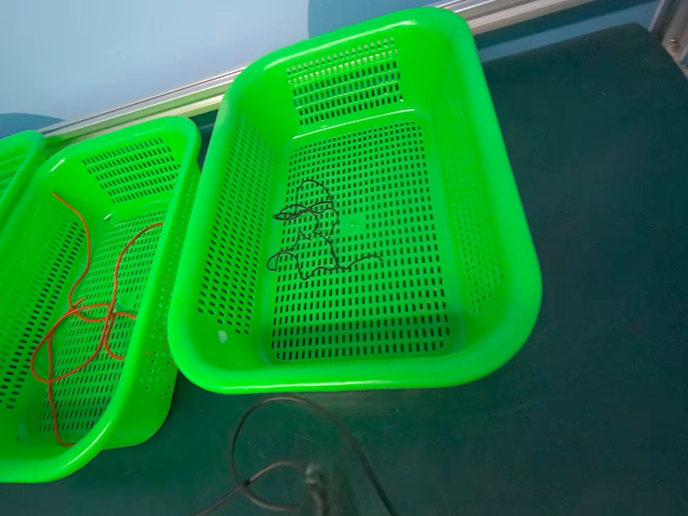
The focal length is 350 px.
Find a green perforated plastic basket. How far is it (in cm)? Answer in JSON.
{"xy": [359, 274], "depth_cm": 36.2}
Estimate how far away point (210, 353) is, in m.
0.287
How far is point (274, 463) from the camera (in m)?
0.305
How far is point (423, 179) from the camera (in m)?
0.392
